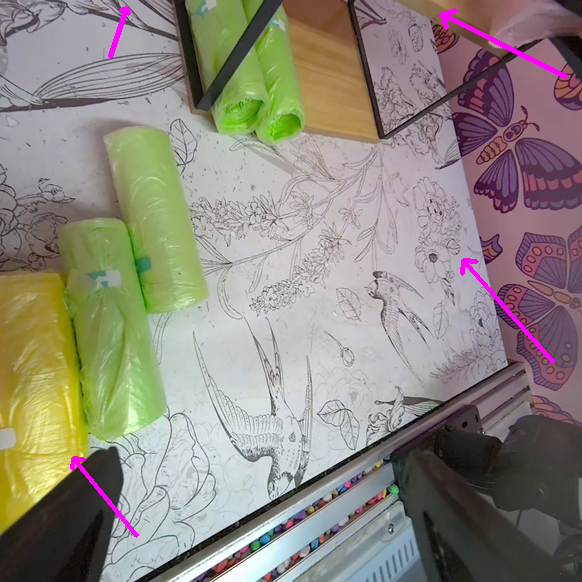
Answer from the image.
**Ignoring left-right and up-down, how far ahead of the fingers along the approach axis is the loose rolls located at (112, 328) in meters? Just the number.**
0.113

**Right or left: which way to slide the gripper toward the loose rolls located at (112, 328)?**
left

